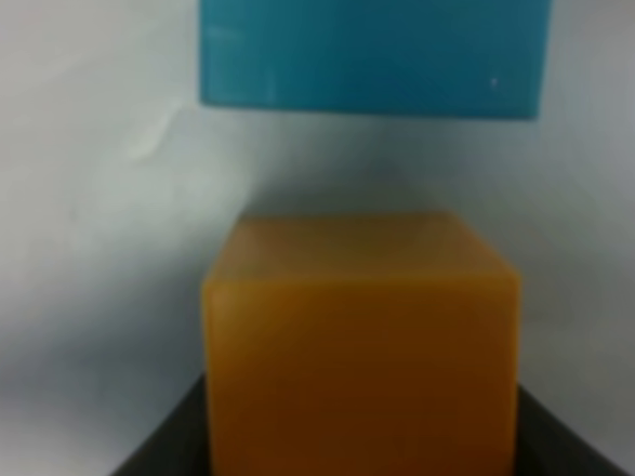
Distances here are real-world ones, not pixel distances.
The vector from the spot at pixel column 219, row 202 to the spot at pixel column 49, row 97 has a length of 4 centimeters.
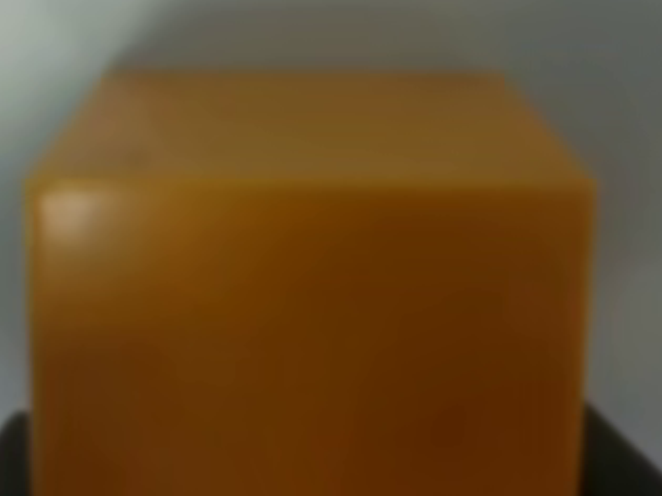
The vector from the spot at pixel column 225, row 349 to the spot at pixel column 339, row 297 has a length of 1 centimeter.
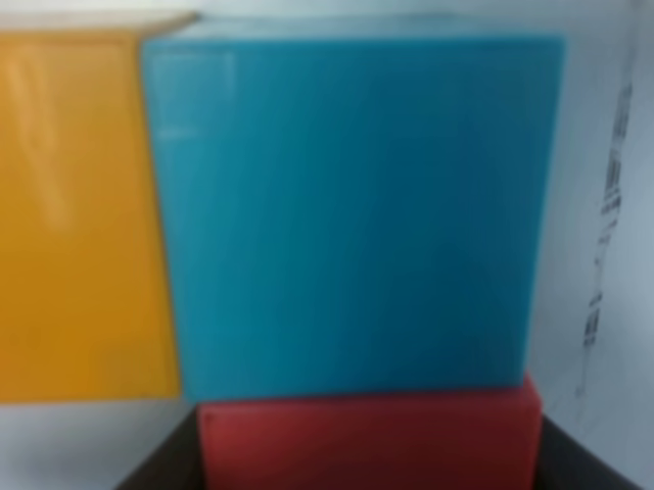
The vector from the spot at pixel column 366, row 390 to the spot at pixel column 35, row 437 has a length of 8 centimeters.
